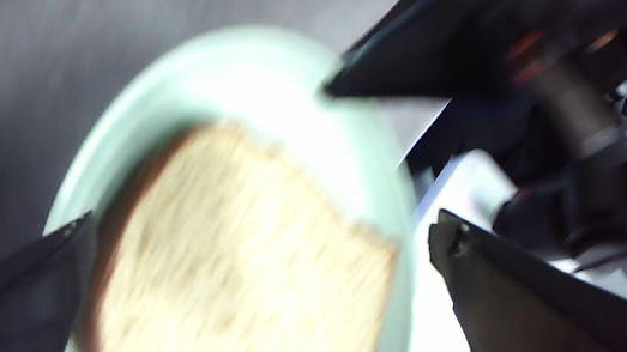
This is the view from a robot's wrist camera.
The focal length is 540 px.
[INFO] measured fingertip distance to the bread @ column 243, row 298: 4cm.
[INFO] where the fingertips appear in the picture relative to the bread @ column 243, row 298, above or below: Above.
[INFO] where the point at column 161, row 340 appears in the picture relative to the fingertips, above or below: Below.
